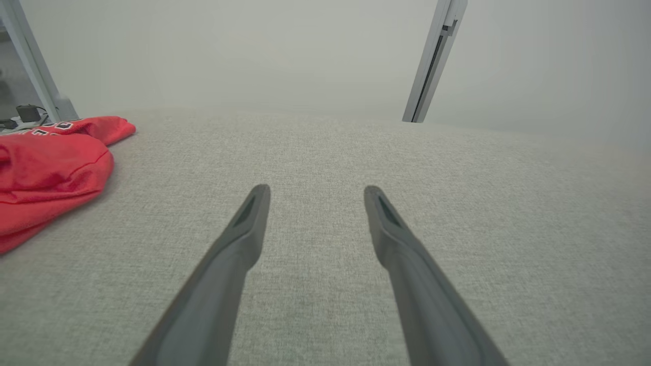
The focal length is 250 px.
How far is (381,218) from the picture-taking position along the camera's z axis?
8.5cm

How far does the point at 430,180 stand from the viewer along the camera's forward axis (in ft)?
0.858

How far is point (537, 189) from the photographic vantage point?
259 millimetres

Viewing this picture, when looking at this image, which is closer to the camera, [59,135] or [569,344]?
[569,344]

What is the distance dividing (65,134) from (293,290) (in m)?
0.278

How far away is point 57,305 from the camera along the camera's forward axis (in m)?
0.137

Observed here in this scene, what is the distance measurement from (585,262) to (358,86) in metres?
0.570

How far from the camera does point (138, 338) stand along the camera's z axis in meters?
0.130

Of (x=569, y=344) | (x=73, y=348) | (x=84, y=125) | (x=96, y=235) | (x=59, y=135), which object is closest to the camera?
(x=73, y=348)

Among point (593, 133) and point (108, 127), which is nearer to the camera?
point (108, 127)

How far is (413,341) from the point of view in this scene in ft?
0.197

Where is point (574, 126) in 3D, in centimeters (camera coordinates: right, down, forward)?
(74.9, -14.6, 71.4)

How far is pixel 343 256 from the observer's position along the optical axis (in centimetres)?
18.0

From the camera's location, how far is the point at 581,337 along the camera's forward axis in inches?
5.75

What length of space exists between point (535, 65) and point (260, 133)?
0.734m

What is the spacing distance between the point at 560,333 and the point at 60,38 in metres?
1.017

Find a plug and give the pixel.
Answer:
(23, 115)

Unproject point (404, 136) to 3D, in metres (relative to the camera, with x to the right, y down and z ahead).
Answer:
(0.112, -0.054, 0.351)
